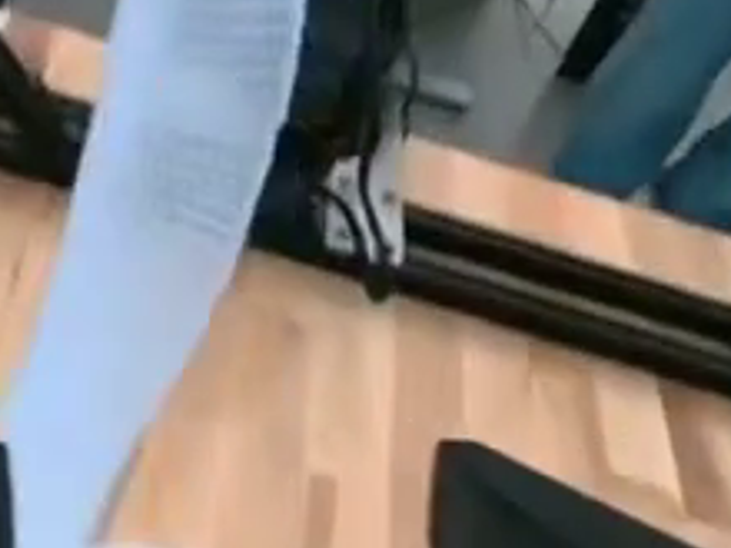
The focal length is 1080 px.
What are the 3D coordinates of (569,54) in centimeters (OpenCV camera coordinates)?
(43.8, -49.1, 260.3)

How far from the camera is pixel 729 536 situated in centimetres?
64.7

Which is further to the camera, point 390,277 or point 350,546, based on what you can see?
point 390,277

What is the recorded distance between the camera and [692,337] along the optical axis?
2.486 ft

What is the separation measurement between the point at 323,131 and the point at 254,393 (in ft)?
0.549

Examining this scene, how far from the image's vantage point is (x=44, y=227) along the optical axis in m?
0.621

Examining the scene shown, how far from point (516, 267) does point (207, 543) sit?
0.323 metres

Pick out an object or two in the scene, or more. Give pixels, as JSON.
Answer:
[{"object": "strip", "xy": [147, 300]}]

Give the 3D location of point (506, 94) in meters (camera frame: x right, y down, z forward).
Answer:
(0.285, -0.383, 2.456)

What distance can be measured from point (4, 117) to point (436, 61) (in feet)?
6.089

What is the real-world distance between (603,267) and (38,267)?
382 millimetres

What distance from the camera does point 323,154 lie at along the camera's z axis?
0.672 m

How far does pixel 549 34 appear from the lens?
2.720m

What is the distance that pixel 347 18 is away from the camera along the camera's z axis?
0.596m

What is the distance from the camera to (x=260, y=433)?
571 millimetres

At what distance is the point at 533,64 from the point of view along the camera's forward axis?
259.7cm

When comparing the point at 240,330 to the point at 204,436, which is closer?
the point at 204,436
